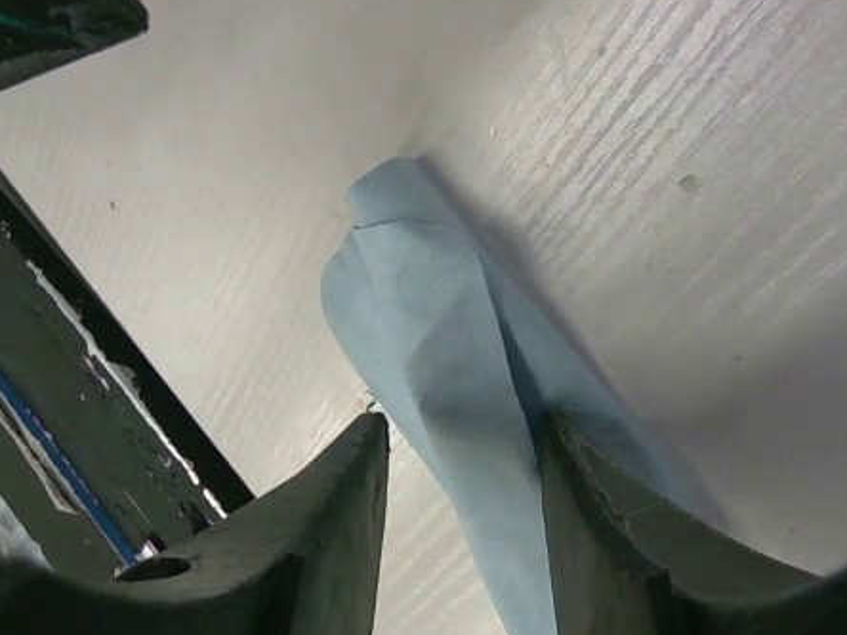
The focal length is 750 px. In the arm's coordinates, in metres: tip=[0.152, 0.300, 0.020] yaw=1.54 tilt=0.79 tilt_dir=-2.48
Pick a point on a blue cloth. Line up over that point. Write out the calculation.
Blue cloth: pixel (435, 313)
Spot straight below the gripper: (481, 415)
Error right in the picture ≈ -0.010 m
Error up in the picture ≈ 0.021 m
Picture right, in the arm's axes = (cos(yaw), sin(yaw)) = (cos(1.54), sin(1.54)) = (0.031, 1.000)
Picture up, in the arm's axes = (-sin(yaw), cos(yaw)) = (-1.000, 0.031)
Move = error right × picture right + error up × picture up = -0.010 × (0.031, 1.000) + 0.021 × (-1.000, 0.031) = (-0.021, -0.009) m
Goal = tip + move = (0.152, 0.300) + (-0.021, -0.009) = (0.131, 0.291) m
Length of the move = √((-0.021)² + (-0.009)²) = 0.023 m
Lined up before moving (within 0.02 m)? 0.023 ≥ 0.02, so no
